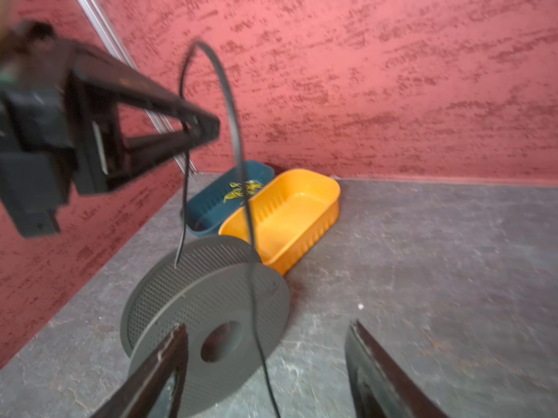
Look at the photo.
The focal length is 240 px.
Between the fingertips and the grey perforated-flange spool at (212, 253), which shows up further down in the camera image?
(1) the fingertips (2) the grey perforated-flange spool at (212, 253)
(1) the fingertips
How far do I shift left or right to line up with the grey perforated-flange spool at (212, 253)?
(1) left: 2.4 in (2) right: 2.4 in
(1) left: 2.4 in
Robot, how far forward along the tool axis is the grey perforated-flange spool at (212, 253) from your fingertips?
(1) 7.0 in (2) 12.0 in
(1) 7.0 in
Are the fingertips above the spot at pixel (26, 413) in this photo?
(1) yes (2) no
(1) yes
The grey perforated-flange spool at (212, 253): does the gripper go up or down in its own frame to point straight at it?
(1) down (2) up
(1) down
